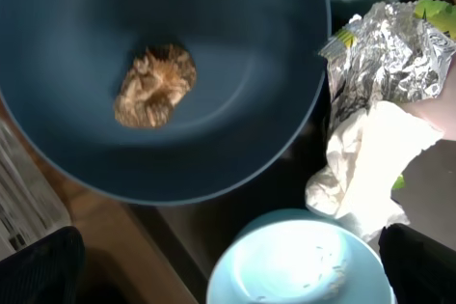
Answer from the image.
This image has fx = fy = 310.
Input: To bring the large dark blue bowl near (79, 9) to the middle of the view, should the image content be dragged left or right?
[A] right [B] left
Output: A
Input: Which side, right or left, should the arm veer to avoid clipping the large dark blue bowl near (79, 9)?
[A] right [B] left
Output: A
